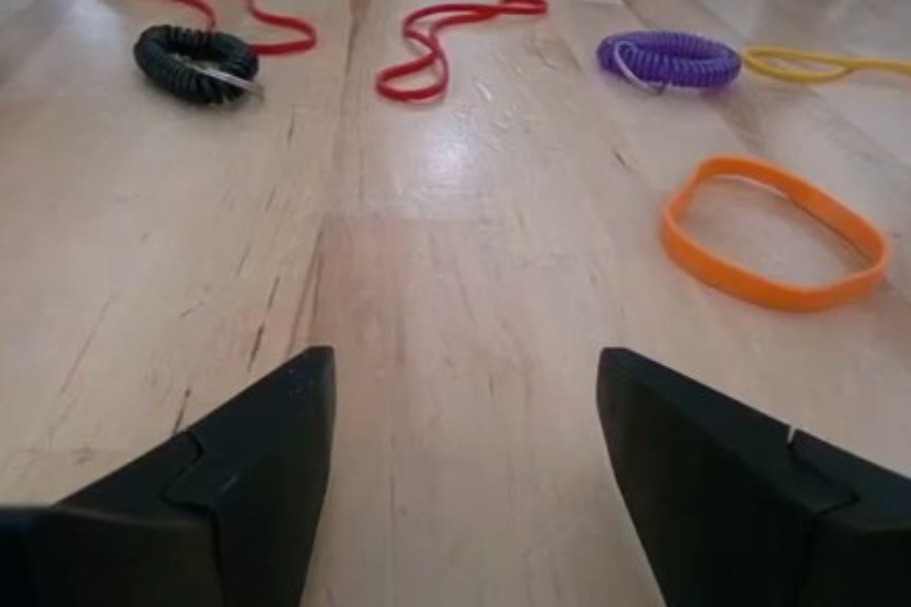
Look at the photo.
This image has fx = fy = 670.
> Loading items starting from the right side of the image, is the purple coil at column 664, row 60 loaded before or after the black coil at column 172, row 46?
Before.
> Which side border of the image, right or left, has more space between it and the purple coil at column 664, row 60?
Left.
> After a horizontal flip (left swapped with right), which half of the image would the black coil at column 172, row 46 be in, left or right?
Right.
